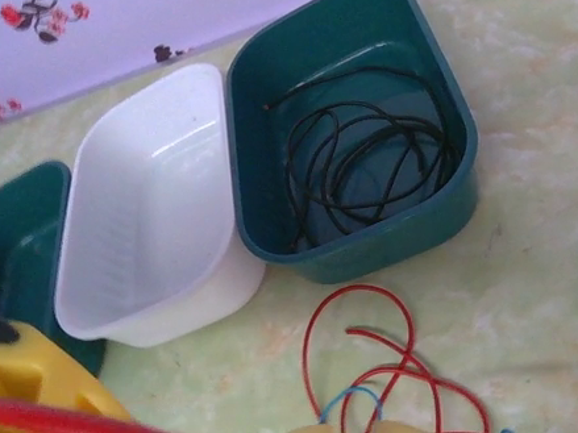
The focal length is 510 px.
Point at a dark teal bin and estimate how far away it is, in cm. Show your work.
Position in the image: (373, 246)
Edge pixels: (233, 191), (455, 83)
Apparent span = √((455 − 233)² + (191 − 83)²) = 247 px
Actual span ≈ 16.5 cm
Distance = focal length × actual span ÷ apparent span = 510 × 16.5 ÷ 247 = 34.1 cm
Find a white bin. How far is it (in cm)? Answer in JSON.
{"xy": [144, 233], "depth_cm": 47.8}
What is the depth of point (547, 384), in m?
0.280
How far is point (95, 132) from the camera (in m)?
0.485
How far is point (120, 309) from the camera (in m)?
0.430
